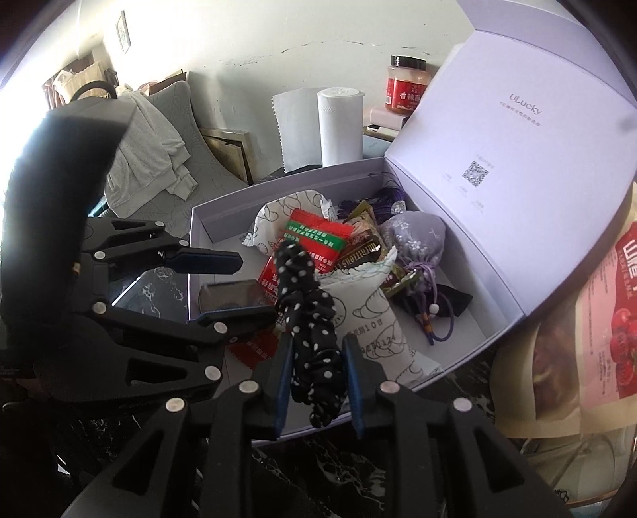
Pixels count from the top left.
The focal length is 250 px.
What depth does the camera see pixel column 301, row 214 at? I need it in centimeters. 20.6 centimeters
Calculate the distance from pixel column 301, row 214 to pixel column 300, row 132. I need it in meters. 0.169 meters
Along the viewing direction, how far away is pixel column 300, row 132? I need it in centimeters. 29.5 centimeters
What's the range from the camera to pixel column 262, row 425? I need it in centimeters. 6.2 centimeters
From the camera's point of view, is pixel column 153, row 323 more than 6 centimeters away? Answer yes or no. yes
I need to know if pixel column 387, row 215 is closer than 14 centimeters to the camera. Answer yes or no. no
